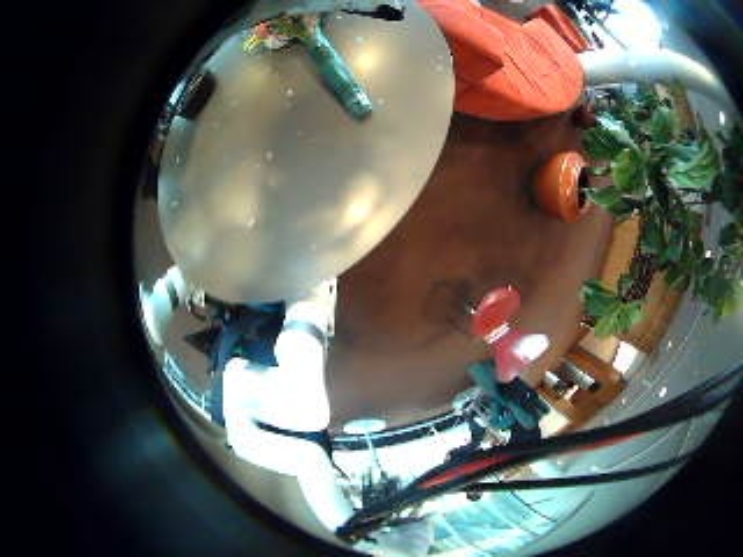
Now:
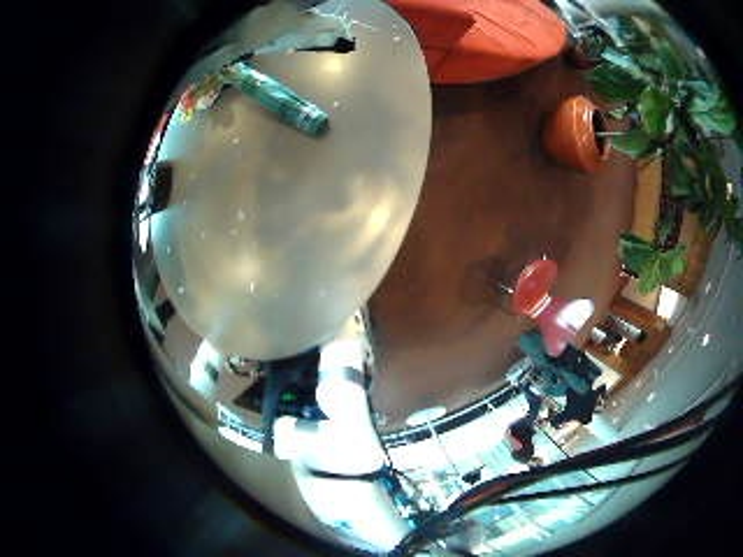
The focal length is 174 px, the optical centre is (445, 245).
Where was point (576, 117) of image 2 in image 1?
[565, 170]
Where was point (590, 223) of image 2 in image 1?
[560, 270]
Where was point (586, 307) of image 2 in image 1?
[542, 340]
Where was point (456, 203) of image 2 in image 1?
[440, 220]
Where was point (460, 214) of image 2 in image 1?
[442, 232]
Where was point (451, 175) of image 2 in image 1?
[442, 194]
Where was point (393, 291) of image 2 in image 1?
[360, 288]
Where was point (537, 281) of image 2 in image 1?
[499, 306]
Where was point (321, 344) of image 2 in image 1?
[288, 301]
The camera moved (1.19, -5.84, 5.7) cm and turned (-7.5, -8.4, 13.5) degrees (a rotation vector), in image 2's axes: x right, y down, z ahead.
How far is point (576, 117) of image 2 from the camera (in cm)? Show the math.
Same point in image 1: (565, 170)
Lens distortion: too large to triangulate
Depth by eye ≈ 85.5 cm
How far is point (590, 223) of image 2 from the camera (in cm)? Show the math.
Same point in image 1: (560, 270)
Lens distortion: too large to triangulate
Depth by eye ≈ 207.1 cm
